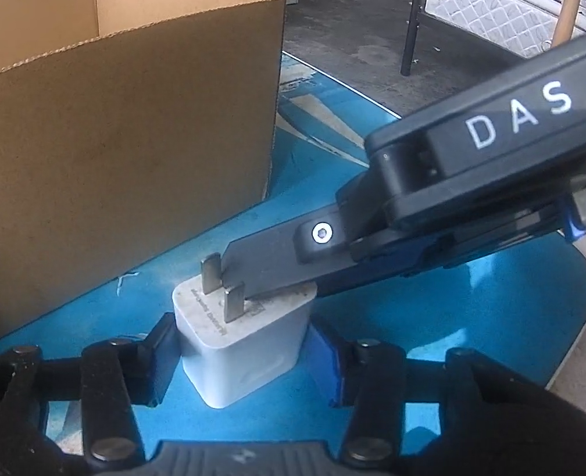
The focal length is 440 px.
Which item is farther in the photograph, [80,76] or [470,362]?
[80,76]

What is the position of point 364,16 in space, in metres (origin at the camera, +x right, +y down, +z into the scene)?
(0.394, -1.136, 2.036)

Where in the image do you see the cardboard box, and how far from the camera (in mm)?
(35,174), 140 mm

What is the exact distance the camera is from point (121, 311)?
190 millimetres

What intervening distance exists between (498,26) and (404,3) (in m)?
1.40

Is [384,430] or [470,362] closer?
[384,430]

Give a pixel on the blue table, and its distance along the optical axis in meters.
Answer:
(500,336), 0.198 meters

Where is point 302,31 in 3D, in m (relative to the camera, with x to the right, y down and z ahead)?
(0.059, -0.917, 1.791)

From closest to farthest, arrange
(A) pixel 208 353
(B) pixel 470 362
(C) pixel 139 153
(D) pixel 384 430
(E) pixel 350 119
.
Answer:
(D) pixel 384 430
(B) pixel 470 362
(A) pixel 208 353
(C) pixel 139 153
(E) pixel 350 119

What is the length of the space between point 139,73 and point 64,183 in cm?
5.2

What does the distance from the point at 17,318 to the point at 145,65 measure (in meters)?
0.13

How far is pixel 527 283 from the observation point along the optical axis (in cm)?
22.4

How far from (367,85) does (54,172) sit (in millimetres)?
1432

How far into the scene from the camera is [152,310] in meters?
0.19

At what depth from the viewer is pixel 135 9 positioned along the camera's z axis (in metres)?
0.27

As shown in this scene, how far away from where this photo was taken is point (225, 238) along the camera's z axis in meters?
0.23

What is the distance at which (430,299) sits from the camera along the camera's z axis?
8.34 inches

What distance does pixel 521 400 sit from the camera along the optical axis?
75mm

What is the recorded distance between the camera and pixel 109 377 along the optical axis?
8.0 centimetres

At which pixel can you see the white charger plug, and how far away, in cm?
[239,348], 11.7 cm
